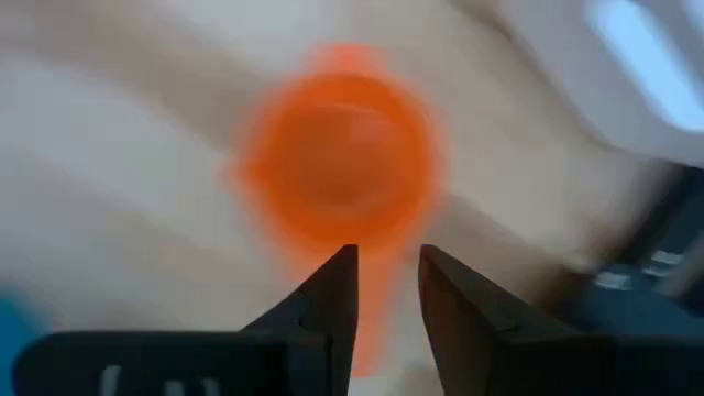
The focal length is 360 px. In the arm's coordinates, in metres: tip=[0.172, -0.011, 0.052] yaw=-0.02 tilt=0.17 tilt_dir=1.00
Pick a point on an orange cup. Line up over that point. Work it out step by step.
Orange cup: at (341, 165)
Going straight down, the gripper lands at: (364, 207)
Error right in the picture ~ -0.010 m
Error up in the picture ~ 0.021 m
Picture right, in the arm's axes = (cos(yaw), sin(yaw)) = (cos(-0.02), sin(-0.02)) = (1.000, -0.020)
Picture up, in the arm's axes = (-sin(yaw), cos(yaw)) = (0.020, 1.000)
Move = error right * picture right + error up * picture up = -0.010 * (1.000, -0.020) + 0.021 * (0.020, 1.000) = (-0.010, 0.021) m
New position = tip + move = (0.172, -0.011) + (-0.010, 0.021) = (0.162, 0.010) m
Length of the move = sqrt((-0.010)**2 + 0.021**2) = 0.023 m
Lined up already (within 0.02 m)? 0.023 >= 0.02, so no
